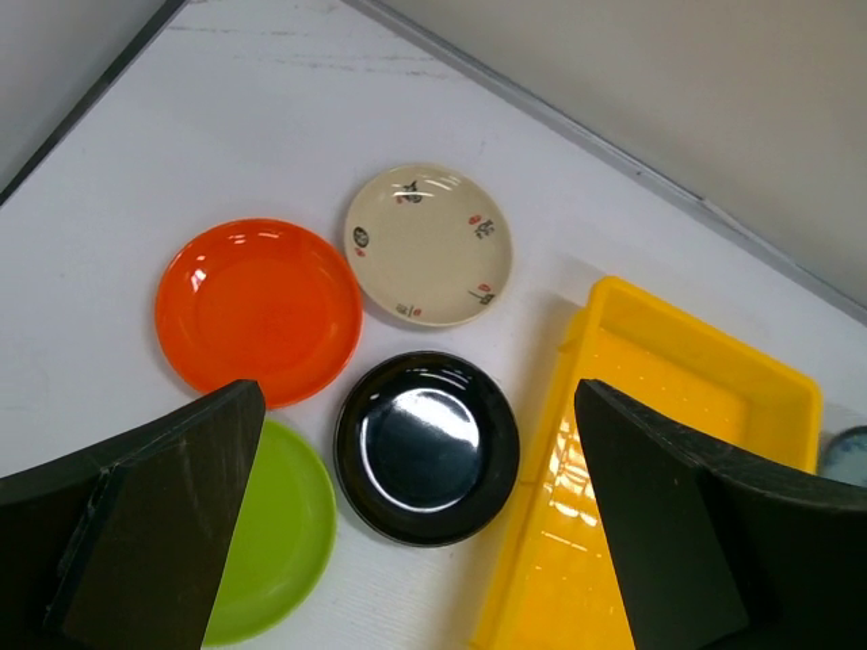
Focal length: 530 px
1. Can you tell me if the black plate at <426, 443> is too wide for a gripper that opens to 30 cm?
Nope.
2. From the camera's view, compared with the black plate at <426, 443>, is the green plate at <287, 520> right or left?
left
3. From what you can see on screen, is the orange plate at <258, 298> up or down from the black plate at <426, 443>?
up
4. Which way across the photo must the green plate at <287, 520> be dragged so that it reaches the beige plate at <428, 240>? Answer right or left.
right
